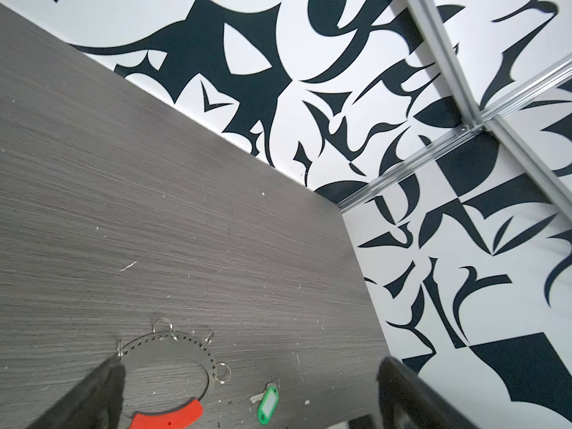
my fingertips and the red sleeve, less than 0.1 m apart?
No
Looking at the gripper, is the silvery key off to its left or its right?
Right
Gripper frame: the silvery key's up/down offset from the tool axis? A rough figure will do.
0.27 m down
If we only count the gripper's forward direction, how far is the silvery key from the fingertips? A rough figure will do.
0.16 m
